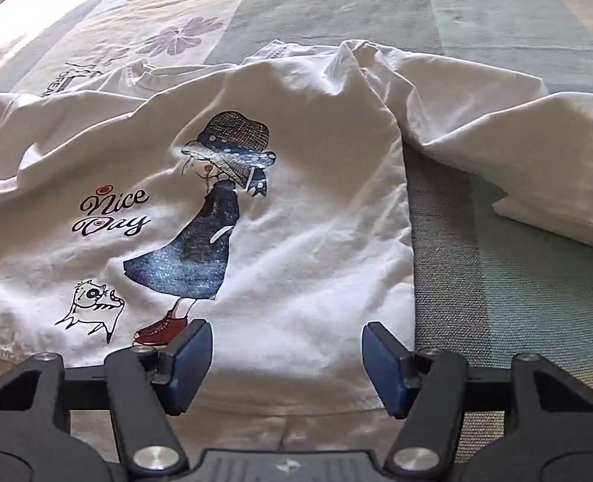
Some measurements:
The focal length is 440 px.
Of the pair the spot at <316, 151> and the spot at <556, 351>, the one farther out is the spot at <316, 151>.
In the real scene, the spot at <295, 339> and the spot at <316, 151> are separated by 5.1 inches, point to point.
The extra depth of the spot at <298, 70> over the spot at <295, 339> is 3.5 inches.
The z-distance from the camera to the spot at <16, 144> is 14.5 inches.
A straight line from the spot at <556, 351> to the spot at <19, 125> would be 18.7 inches long.
